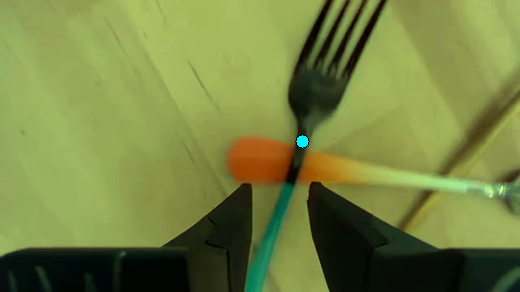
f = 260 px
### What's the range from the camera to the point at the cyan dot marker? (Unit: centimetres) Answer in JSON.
{"value_cm": 12.2}

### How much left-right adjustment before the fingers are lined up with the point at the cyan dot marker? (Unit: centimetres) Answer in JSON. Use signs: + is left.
{"left_cm": -1.0}

